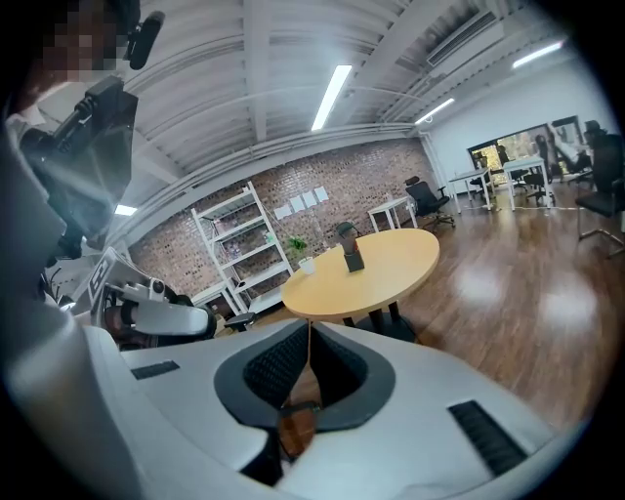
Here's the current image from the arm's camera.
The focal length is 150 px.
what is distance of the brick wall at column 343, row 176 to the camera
Roughly 293.9 cm from the viewpoint.
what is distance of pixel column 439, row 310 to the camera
Roughly 93.4 cm from the viewpoint.
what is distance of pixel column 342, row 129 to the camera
Roughly 243.4 cm from the viewpoint.
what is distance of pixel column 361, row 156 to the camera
Roughly 303.0 cm from the viewpoint.
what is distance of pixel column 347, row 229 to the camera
Roughly 277.7 cm from the viewpoint.
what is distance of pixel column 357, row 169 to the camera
Roughly 301.8 cm from the viewpoint.
